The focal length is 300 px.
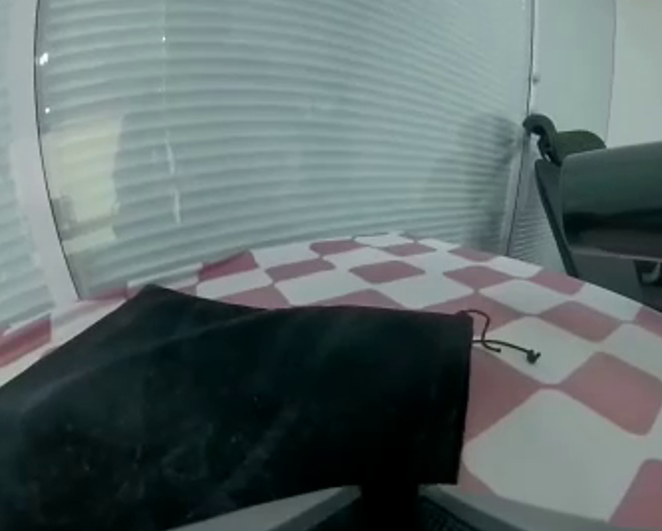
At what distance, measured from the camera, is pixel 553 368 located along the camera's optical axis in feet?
0.54

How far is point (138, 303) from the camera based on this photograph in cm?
30.2

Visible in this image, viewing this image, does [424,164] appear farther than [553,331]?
Yes

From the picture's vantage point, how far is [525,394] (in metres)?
0.14

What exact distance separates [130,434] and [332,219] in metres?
0.46

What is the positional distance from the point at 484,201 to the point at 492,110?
9.88 inches

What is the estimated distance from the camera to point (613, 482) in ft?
0.25

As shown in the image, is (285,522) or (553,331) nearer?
(285,522)

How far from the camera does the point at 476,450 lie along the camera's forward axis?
11.4 centimetres

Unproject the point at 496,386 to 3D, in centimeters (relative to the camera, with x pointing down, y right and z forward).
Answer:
(7.2, 10.1, 15.5)

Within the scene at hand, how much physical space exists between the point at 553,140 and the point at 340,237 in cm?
66.4

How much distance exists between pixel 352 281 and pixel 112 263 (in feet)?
1.04

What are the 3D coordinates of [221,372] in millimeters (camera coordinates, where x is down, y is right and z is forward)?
(62, -67, 170)

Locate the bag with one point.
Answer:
(205, 414)

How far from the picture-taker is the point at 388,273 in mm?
366

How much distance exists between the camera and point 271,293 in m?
0.33

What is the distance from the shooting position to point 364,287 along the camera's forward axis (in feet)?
1.06

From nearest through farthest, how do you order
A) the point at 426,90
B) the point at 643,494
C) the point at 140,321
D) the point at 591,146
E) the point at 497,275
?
the point at 643,494
the point at 140,321
the point at 497,275
the point at 426,90
the point at 591,146
